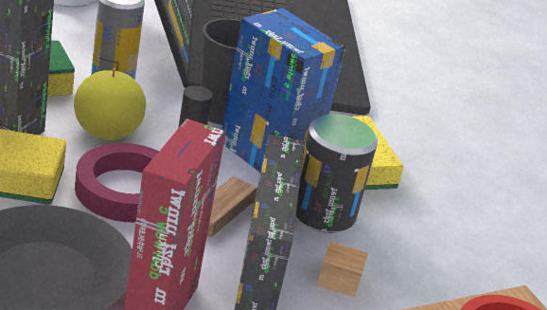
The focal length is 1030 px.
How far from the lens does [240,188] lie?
43.96 inches

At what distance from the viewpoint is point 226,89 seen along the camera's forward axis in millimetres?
1218

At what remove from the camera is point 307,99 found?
3.662ft

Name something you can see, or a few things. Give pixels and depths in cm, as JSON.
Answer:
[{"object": "block", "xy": [230, 203], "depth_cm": 109.0}, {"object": "box", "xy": [271, 228], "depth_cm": 93.5}, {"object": "can", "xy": [334, 172], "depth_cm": 106.0}]

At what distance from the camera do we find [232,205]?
1.09 m

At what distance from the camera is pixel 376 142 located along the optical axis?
3.519 feet

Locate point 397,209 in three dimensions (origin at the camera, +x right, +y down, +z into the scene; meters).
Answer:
(0.141, 0.061, 1.170)

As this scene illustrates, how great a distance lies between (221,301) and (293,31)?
316 mm

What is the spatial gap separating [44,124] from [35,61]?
0.314 feet

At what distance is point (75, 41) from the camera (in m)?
1.36

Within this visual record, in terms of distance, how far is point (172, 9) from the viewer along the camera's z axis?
4.252 ft

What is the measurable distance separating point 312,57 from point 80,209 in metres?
0.29

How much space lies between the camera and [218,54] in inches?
46.94

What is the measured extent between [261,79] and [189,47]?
0.842ft

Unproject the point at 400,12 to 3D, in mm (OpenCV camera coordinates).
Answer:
(202, -225, 1626)
